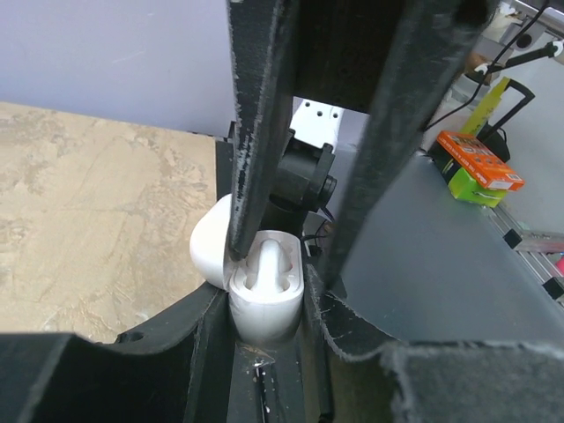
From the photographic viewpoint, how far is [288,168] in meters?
0.39

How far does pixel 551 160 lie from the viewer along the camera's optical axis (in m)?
1.80

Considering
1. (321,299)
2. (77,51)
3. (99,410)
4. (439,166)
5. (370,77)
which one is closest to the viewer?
(99,410)

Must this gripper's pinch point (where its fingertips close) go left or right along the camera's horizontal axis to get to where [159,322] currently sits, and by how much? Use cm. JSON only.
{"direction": "left", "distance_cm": 2.3}

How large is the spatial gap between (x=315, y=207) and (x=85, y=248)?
0.27m

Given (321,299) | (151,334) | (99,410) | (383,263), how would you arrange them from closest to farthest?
(99,410), (151,334), (321,299), (383,263)

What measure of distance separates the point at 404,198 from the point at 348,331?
24.66 inches

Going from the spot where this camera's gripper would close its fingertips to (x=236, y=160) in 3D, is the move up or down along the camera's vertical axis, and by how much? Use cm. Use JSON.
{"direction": "up", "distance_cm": 4.0}

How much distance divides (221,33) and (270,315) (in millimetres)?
580

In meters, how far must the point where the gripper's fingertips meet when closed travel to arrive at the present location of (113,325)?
0.27

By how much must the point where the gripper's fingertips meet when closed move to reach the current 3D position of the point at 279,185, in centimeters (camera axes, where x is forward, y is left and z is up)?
(24.6, 0.1, 5.7)

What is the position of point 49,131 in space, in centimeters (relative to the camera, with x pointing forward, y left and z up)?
(51.9, 36.3, 12.6)

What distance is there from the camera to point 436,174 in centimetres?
78.4

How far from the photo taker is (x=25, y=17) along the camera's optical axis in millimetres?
504

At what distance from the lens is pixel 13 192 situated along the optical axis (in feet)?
1.37

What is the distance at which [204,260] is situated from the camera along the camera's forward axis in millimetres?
104

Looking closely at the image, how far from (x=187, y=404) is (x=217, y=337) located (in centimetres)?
2.6

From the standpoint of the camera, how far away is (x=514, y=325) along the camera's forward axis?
1.625 ft

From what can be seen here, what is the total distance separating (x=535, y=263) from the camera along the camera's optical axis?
633mm

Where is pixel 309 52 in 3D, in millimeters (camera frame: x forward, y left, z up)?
(128, -8, 60)

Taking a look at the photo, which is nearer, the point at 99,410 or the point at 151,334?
the point at 99,410

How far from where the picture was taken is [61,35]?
20.76 inches

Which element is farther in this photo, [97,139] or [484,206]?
[484,206]

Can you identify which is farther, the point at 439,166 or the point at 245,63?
the point at 439,166

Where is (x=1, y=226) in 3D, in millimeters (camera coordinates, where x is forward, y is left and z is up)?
(379, 320, -14)

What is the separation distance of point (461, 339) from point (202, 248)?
0.45 metres

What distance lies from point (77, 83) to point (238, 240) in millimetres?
625
